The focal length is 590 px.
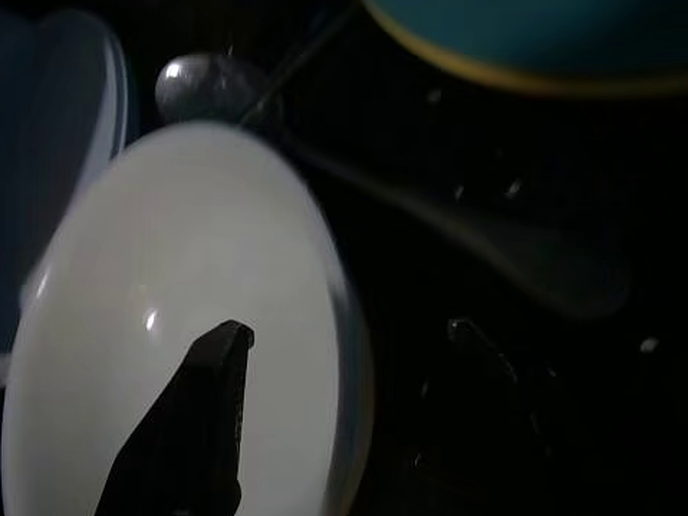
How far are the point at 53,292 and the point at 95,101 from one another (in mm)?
119

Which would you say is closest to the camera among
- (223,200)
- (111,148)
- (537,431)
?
(537,431)

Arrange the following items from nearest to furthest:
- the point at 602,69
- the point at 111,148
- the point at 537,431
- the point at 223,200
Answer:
1. the point at 537,431
2. the point at 602,69
3. the point at 223,200
4. the point at 111,148

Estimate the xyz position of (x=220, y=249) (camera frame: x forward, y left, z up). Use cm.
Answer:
(19.4, 4.2, 0.3)

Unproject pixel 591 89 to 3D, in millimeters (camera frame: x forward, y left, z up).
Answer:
(128, -53, 36)

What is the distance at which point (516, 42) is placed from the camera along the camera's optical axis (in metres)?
0.140

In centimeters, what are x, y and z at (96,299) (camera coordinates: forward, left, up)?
(20.8, 9.1, -1.5)

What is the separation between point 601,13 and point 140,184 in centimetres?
14.1

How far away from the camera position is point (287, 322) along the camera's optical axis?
6.48 inches

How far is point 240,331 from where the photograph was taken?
10.5 cm

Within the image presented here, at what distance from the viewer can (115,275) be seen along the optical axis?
0.680ft

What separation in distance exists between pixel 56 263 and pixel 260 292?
84mm

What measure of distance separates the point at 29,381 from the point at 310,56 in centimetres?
15.6

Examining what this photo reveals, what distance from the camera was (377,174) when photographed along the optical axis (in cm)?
18.4

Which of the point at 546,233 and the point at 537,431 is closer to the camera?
the point at 537,431

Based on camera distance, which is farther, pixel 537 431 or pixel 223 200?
pixel 223 200

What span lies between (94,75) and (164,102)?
7.0cm

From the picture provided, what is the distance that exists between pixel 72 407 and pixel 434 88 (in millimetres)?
166

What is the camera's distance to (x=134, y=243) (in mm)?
203

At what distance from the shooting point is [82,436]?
0.664 ft

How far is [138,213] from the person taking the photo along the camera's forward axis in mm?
196

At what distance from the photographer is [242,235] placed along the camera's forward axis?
179 millimetres

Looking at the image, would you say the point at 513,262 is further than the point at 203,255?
No
